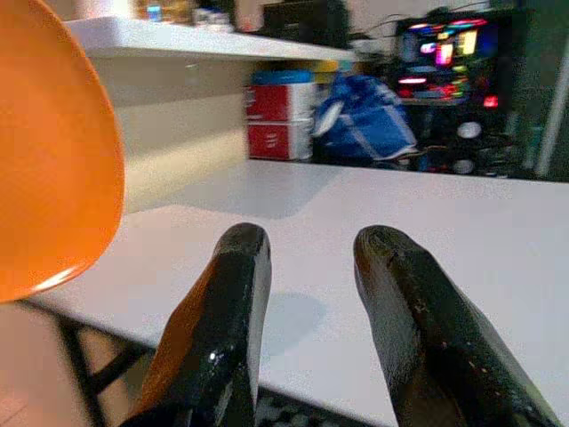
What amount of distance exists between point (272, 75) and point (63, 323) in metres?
0.79

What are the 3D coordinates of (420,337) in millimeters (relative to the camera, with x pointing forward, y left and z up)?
(61, -23, -22)

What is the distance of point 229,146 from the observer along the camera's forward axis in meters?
0.97

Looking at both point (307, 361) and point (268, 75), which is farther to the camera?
point (268, 75)

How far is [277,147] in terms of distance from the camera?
1004mm

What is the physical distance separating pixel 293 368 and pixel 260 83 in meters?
0.85

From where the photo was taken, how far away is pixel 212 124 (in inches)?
35.35

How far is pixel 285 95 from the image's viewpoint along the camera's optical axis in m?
0.95

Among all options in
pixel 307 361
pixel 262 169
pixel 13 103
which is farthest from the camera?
pixel 262 169

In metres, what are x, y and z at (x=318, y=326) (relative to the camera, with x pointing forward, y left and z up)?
(0.338, -0.033, -0.109)

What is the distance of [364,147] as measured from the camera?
0.96 metres

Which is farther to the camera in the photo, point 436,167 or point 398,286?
point 436,167

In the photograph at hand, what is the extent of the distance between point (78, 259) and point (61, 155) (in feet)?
0.24

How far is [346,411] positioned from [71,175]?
0.26 meters

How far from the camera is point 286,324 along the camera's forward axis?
34.3cm

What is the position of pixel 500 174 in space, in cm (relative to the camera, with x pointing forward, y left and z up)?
(91.4, -55.7, 9.1)

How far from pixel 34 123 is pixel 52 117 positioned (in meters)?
0.01

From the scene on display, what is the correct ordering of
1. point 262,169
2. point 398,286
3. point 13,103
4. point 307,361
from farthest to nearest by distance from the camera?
point 262,169 → point 307,361 → point 13,103 → point 398,286

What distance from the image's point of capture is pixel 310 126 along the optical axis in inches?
39.46

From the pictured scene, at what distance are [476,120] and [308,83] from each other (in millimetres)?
488

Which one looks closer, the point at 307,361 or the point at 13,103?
the point at 13,103

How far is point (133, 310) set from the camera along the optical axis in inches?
15.06

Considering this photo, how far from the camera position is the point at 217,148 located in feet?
3.02
